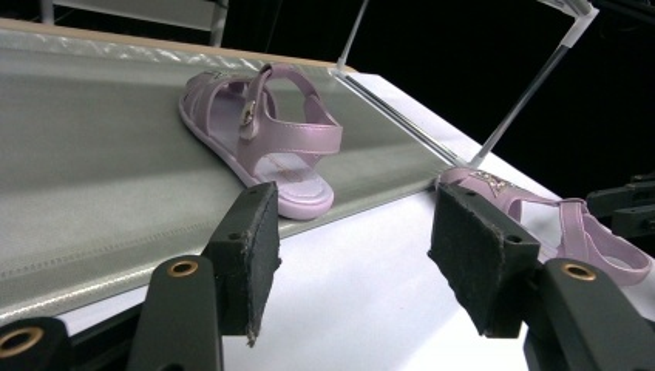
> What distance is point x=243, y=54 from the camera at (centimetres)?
About 43.6 centimetres.
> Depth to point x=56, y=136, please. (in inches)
About 8.1 inches.
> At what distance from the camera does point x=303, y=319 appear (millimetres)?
About 175 millimetres.
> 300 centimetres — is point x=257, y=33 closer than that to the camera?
Yes.
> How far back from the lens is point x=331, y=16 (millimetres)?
About 1532 millimetres.
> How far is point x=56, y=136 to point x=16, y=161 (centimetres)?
About 3.0 centimetres.
